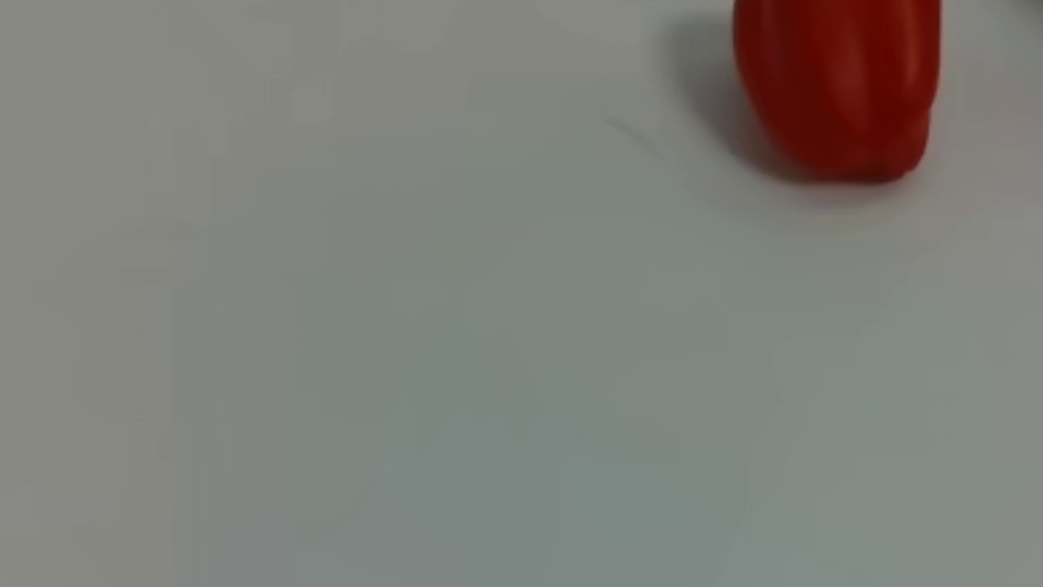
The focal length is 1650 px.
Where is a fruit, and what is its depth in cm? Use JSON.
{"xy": [837, 14], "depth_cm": 52.1}
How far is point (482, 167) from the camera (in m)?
0.558
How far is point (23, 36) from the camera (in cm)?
60.4
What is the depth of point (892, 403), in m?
0.489
